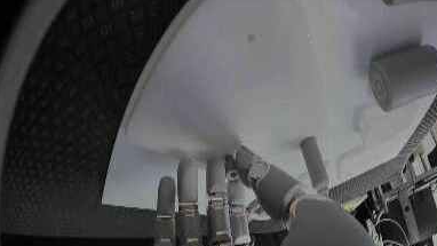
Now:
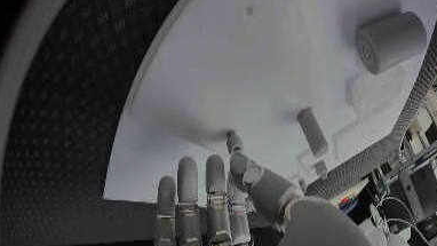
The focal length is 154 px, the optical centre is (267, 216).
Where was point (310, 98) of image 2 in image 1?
[314, 125]
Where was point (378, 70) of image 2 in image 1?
[390, 107]
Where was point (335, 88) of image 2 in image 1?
[343, 116]
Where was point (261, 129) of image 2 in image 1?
[262, 151]
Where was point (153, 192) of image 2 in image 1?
[153, 195]
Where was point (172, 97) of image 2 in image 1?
[171, 116]
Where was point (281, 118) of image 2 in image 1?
[283, 144]
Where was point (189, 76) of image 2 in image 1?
[189, 97]
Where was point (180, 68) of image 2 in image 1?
[179, 88]
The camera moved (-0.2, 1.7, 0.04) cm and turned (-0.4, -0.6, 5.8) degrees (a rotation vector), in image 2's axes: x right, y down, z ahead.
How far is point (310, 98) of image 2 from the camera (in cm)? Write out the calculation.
In image 1: (314, 125)
Lens distortion: too large to triangulate
Depth ≈ 12.6 cm
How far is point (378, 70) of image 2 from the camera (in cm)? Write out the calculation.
In image 1: (390, 107)
Lens distortion: too large to triangulate
Depth ≈ 7.8 cm
